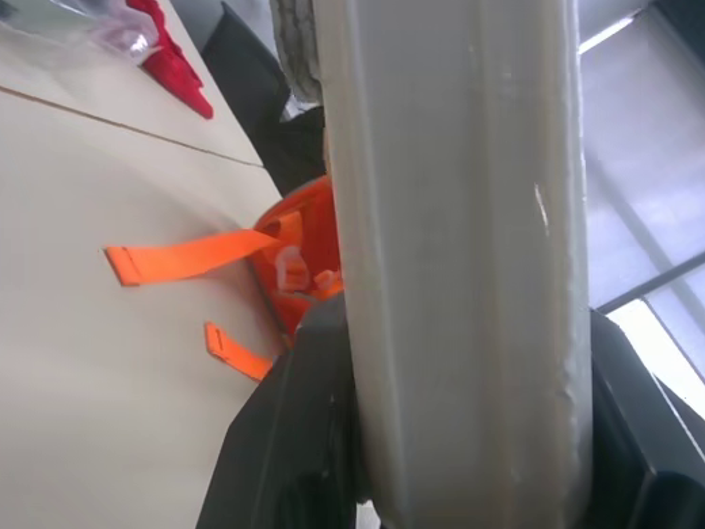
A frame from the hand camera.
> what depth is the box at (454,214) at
2.3 inches
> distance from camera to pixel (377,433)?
2.4 inches
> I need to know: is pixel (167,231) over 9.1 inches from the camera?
yes
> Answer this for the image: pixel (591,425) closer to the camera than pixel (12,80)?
yes
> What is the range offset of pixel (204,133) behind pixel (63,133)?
6.7 inches
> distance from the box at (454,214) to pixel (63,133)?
11.3 inches
